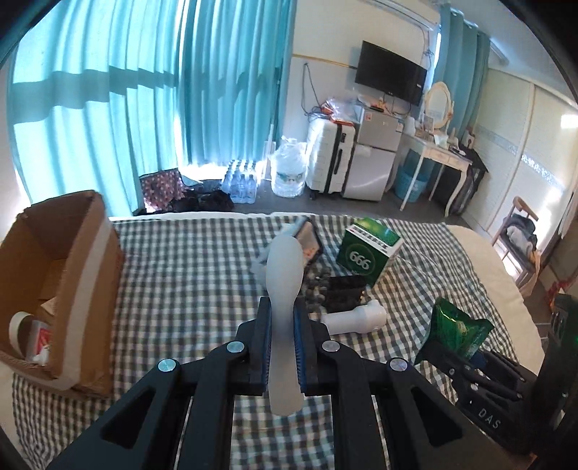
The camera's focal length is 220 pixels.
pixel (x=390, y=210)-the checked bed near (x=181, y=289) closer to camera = checked bed near (x=181, y=289)
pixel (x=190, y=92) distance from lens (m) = 1.41
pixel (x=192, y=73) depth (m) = 1.29
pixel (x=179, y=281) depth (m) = 0.33
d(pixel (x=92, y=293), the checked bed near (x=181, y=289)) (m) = 0.15
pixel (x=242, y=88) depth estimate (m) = 1.49
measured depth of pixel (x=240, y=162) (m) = 1.68
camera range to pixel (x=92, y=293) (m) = 0.20
